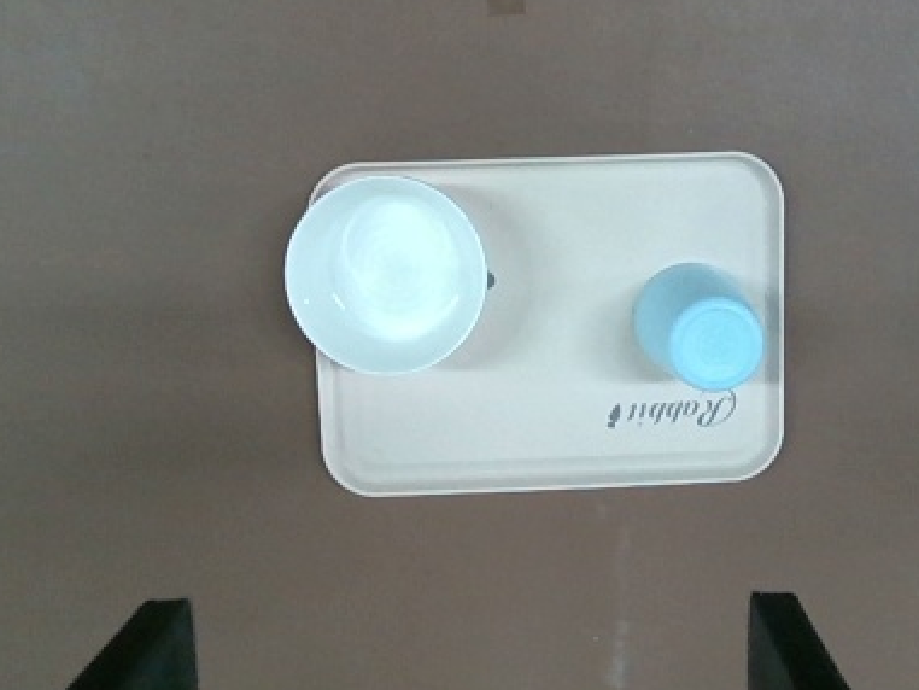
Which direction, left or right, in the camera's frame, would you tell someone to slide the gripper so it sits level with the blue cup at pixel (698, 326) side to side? right
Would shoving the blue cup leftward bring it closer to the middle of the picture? yes
